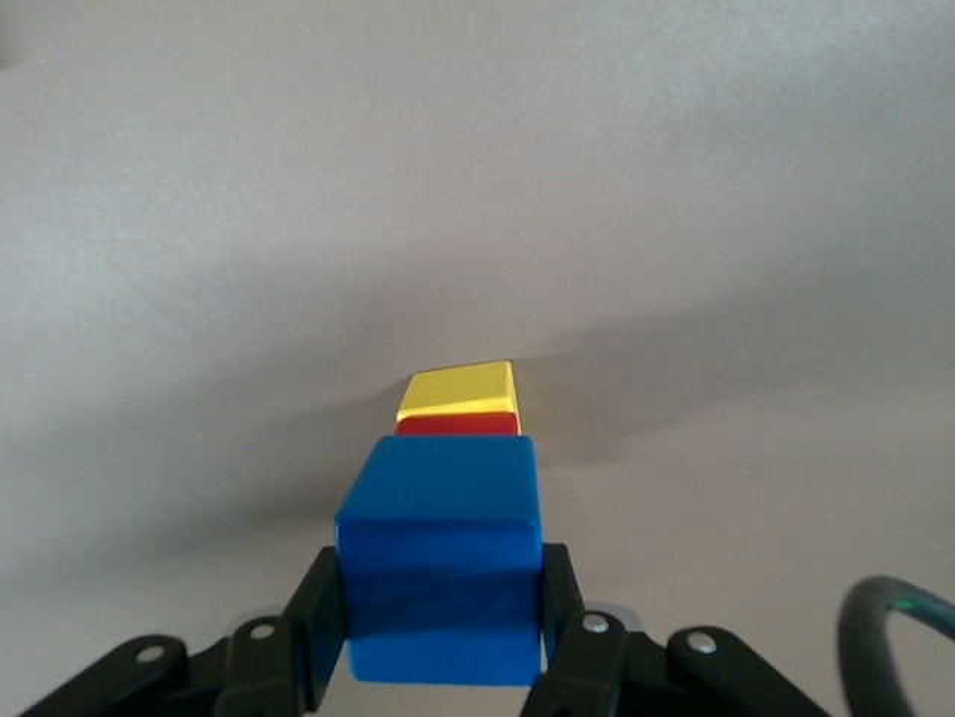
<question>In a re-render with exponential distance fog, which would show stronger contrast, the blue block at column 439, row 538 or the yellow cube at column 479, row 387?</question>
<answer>the blue block</answer>
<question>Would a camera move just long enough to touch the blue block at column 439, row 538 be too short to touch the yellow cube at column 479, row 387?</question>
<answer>yes</answer>
